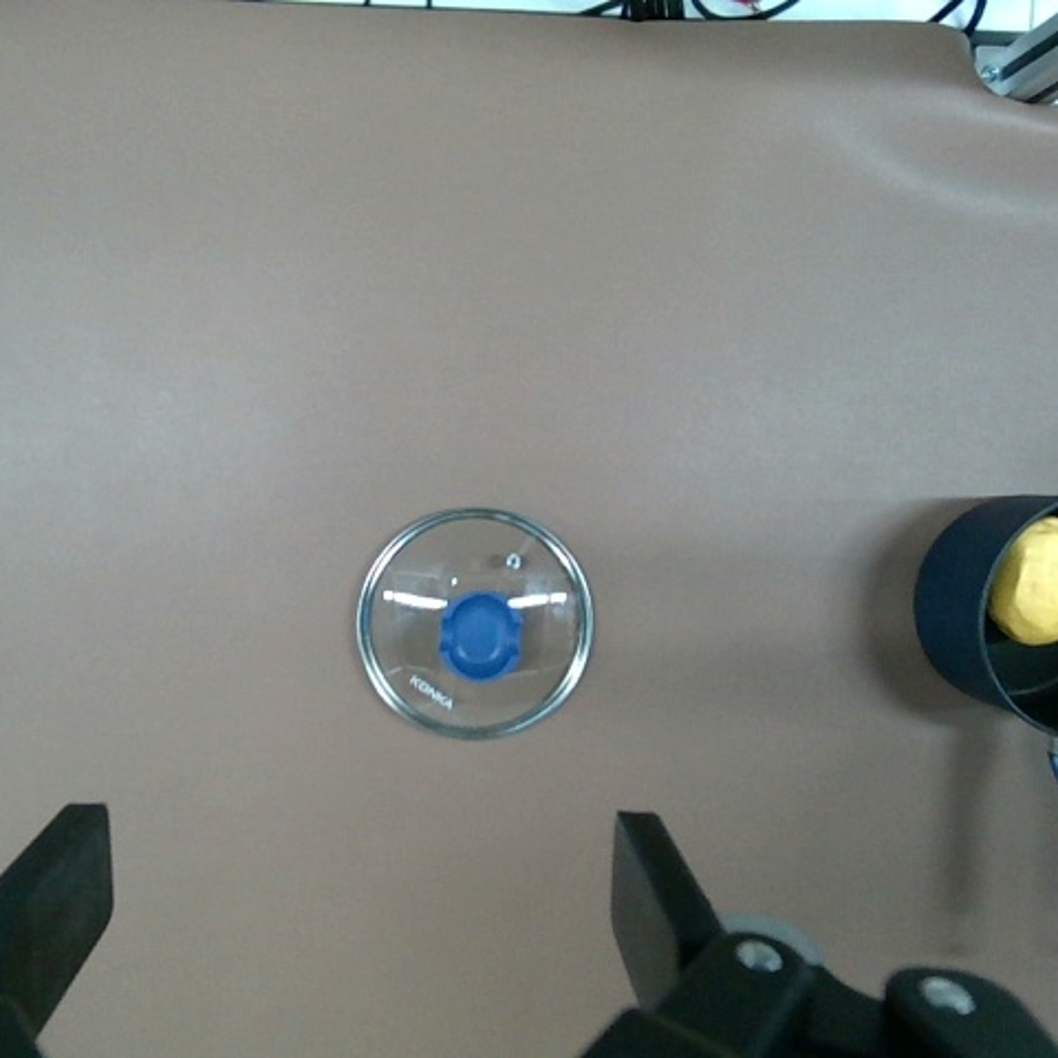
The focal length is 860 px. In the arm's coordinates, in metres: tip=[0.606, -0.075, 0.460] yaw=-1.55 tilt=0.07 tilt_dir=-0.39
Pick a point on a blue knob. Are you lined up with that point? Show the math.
Blue knob: at (481, 629)
Where the gripper would land: (387, 609)
Offset right in the picture ≈ 0.064 m
Offset up in the picture ≈ -0.008 m
Picture right, in the arm's axes = (cos(yaw), sin(yaw)) = (cos(-1.55), sin(-1.55)) = (0.021, -1.000)
Picture up, in the arm's axes = (-sin(yaw), cos(yaw)) = (1.000, 0.021)
Move = offset right · picture right + offset up · picture up = 0.064 · (0.021, -1.000) + (-0.008) · (1.000, 0.021) = (-0.007, -0.064) m
Target = tip + move = (0.606, -0.075) + (-0.007, -0.064) = (0.599, -0.139) m
Length of the move = √((-0.007)² + (-0.064)²) = 0.064 m
Lined up (within 0.02 m)? 0.064 ≥ 0.02, so no
